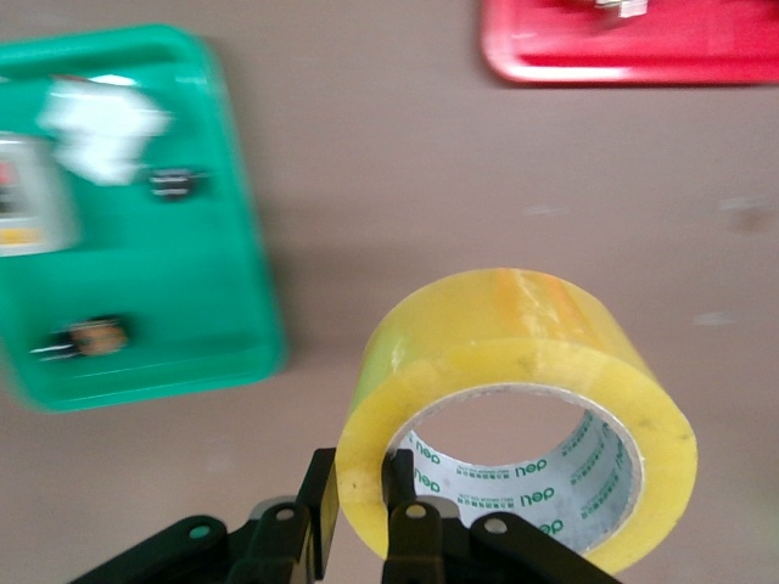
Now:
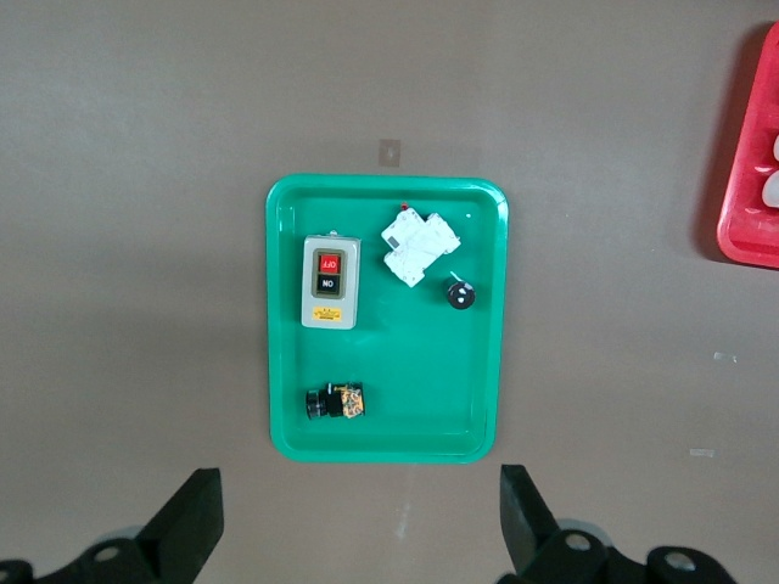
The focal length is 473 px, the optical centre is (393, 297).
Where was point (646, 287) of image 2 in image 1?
[427, 138]
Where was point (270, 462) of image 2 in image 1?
[49, 417]
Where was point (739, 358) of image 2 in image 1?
[559, 208]
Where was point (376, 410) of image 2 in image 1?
[145, 339]
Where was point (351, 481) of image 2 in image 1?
[146, 421]
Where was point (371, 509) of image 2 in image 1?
[179, 446]
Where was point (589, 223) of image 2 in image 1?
[333, 65]
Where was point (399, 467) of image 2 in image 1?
[194, 398]
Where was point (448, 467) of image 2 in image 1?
[249, 390]
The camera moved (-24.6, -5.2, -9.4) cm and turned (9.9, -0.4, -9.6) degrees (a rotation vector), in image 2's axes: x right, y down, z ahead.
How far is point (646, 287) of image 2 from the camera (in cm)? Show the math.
In image 1: (427, 138)
Lens distortion: small
Without the rotation = (427, 138) rotated by (-9.9, 0.4, 9.6) degrees = (447, 232)
Parallax in x = 447 - 646 = -199 px
Pixels from centre = 447 - 393 = 54 px
Depth = (focal length · move right - pixels from centre · move ahead) / parallax = (473 · (-24.6) - 54 · (-9.4)) / (-199) = (-11635.8 - (-507.6)) / (-199) = -11128.2 / (-199) = 55.9 cm
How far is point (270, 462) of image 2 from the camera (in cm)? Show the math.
In image 1: (49, 417)
Lens distortion: small
Without the rotation = (49, 417) rotated by (-9.9, 0.4, 9.6) degrees = (14, 444)
Parallax in x = 14 - 270 = -256 px
Pixels from centre = 14 - 393 = -379 px
Depth = (focal length · move right - pixels from centre · move ahead) / parallax = (473 · (-24.6) - (-379) · (-9.4)) / (-256) = (-11635.8 - 3562.6) / (-256) = -15198.4 / (-256) = 59.4 cm
